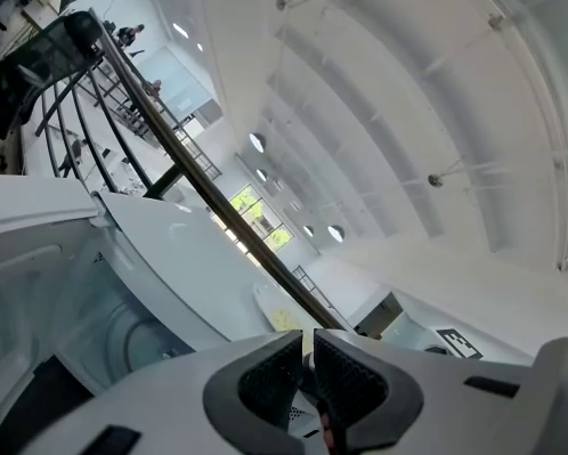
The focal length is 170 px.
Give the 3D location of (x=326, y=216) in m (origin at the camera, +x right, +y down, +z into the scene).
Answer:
(1.593, -0.445, 6.389)

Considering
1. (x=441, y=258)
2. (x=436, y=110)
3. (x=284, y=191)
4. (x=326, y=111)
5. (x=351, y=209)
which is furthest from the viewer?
(x=284, y=191)

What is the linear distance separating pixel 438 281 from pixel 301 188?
209.03 inches

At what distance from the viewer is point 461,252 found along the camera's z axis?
7.262 feet

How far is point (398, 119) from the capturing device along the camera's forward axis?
2.309m

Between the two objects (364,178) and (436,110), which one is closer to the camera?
(436,110)

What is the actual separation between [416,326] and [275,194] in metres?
6.695

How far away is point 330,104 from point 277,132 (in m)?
2.476

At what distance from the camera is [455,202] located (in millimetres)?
2111

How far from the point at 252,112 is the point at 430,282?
6.487 metres

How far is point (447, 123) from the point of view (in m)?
1.515

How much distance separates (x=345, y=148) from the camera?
3.763m

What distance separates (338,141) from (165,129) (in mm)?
3898

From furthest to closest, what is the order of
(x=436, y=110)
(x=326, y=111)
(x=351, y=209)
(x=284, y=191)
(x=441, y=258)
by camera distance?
(x=284, y=191) → (x=351, y=209) → (x=326, y=111) → (x=441, y=258) → (x=436, y=110)

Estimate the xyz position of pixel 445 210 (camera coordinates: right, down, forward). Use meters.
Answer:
(2.899, -0.393, 2.382)

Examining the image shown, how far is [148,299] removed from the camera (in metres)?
0.121

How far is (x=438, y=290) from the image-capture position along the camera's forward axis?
2185 millimetres

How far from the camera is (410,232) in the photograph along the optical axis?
3.503 meters

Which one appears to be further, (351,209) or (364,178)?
(351,209)

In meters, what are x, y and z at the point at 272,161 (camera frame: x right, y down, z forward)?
(-0.499, -2.593, 6.699)

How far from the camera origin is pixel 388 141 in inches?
112.31

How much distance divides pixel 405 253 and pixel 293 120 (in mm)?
4573
